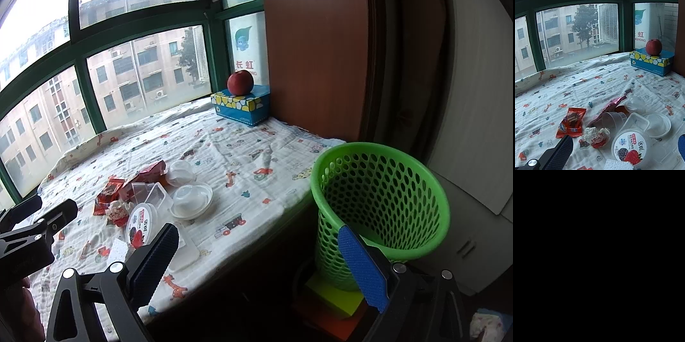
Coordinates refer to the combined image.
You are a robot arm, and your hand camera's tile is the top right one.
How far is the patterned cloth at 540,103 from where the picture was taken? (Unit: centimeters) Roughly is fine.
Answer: I'd estimate 52 centimeters.
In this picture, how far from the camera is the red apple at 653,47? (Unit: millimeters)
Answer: The red apple at 653,47 sits about 573 millimeters away.
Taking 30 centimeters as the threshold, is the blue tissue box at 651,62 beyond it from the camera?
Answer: yes
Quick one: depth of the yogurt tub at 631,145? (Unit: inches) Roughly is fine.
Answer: That's 10 inches.
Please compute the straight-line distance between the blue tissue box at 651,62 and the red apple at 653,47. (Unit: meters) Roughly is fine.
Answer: Estimated: 0.08 meters.
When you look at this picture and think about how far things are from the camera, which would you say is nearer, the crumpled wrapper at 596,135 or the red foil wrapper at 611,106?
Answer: Should be the crumpled wrapper.
